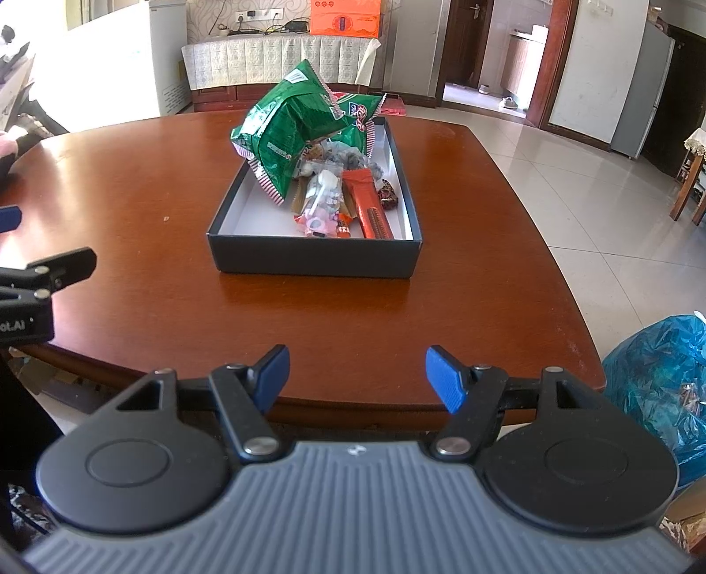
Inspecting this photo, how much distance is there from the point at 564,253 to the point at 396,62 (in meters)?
1.727

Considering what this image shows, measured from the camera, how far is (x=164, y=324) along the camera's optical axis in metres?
0.234

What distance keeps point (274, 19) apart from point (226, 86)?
0.634 metres

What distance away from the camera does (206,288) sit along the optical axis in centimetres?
26.4

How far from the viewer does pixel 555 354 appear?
237 mm

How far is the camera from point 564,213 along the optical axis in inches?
52.12

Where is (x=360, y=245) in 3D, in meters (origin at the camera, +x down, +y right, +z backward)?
(-0.020, 0.000, -0.256)

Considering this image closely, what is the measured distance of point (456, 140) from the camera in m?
0.535

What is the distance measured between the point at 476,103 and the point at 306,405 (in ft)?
9.924

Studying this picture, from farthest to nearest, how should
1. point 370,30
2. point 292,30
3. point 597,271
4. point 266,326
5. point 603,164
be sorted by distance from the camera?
point 603,164
point 292,30
point 370,30
point 597,271
point 266,326

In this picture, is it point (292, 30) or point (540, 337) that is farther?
point (292, 30)

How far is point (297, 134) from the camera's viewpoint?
11.86 inches

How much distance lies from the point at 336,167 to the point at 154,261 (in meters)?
0.213

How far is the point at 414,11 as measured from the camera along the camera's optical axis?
5.491ft

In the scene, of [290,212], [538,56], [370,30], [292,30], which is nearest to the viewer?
[290,212]

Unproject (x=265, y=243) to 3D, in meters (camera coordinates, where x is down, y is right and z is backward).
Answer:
(-0.022, -0.075, -0.252)

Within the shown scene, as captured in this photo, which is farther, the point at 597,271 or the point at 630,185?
the point at 630,185

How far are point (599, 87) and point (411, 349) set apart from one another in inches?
123.71

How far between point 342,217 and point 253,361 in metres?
0.158

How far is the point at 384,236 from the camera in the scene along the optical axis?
0.304 m

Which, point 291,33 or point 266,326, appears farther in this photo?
point 291,33

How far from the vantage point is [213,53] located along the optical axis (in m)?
1.539

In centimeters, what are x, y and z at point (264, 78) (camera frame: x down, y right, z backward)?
(-118.5, -58.6, -170.1)
